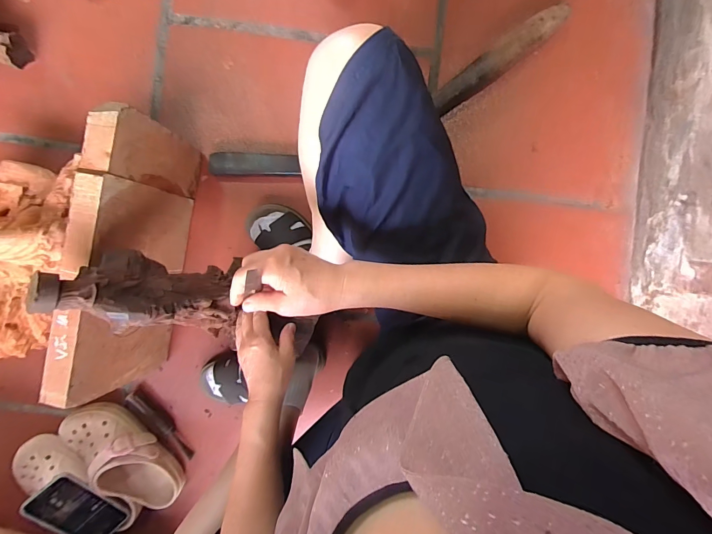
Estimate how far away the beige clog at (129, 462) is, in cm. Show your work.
Endpoints: (73, 411), (169, 506)
Real size ≈ 24.9 cm
Size in the image = √((169 - 73)² + (506 - 411)²) = 135 px
Focal length ≈ 370 px
Depth = focal length × real size / size in the image = 370 × 24.9 / 135 = 68.2 cm
